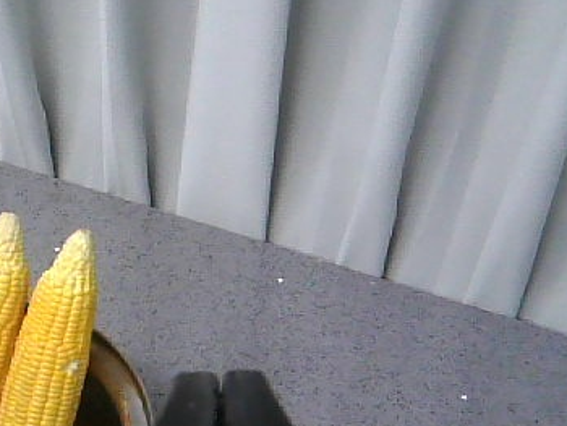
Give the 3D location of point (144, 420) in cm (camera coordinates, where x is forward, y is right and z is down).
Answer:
(47.6, -8.3, 12.5)

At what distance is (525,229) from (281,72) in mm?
251

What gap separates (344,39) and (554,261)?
0.904 ft

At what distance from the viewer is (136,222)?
2.724 feet

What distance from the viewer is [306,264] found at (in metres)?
0.81

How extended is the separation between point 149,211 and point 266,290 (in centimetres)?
16.5

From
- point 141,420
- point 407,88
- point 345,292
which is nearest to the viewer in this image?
point 141,420

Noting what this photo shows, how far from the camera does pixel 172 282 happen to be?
2.511ft

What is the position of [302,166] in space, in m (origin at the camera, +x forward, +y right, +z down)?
(0.770, 0.018, -0.045)

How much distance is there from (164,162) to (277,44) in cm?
20.3

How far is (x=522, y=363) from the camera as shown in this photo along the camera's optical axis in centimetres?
73.6

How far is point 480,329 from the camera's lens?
30.13 inches

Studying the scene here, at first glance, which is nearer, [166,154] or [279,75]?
[279,75]

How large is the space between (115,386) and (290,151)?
0.33m

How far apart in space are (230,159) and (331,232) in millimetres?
125

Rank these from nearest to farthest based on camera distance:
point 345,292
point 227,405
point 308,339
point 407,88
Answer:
point 227,405 < point 407,88 < point 308,339 < point 345,292

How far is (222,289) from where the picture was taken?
766 mm

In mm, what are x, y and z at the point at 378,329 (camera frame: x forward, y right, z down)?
(749, 88, 108)

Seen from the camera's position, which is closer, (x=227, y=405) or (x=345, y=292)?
(x=227, y=405)

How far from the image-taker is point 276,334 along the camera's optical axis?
730 millimetres

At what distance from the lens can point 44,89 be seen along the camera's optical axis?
815mm

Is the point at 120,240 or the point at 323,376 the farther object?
the point at 120,240

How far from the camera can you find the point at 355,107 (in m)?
0.71
